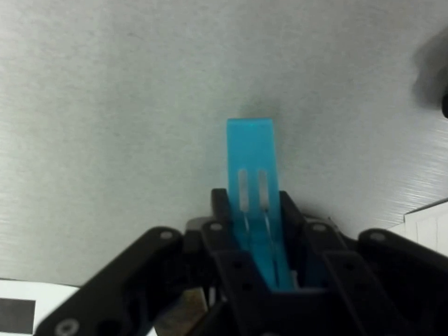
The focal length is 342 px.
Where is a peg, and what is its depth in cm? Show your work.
Pixel: (250, 149)
Edges: (231, 208), (280, 202)
Span in pixels = √((280 − 231)² + (208 − 202)²) = 49 px
Actual span ≈ 2.2 cm
Distance = focal length × actual span / span in pixels = 342 × 2.2 / 49 = 15.4 cm
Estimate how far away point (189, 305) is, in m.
0.258
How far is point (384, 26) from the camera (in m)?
0.185
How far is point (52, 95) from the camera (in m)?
0.185
